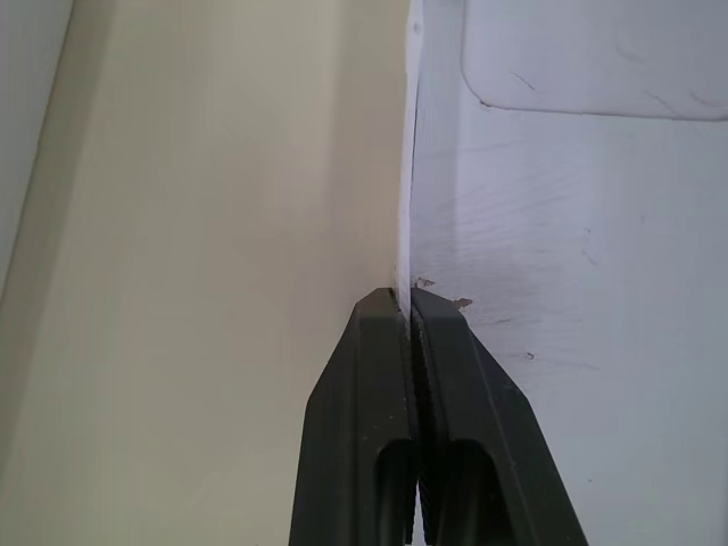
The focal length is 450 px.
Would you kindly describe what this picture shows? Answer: A dark two-fingered gripper is at a thin white edge, with a plain beige area on the left and a whitish, scuffed surface on the right.
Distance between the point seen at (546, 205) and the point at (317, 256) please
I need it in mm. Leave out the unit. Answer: 56
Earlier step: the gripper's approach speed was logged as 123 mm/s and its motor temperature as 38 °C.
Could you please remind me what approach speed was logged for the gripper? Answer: The logged approach speed was 123 mm/s.
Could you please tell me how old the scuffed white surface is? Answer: I'm afraid the photo doesn't show how old the white surface is.
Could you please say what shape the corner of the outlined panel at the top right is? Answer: Rounded
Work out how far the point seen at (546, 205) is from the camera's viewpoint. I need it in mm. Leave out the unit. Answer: 106
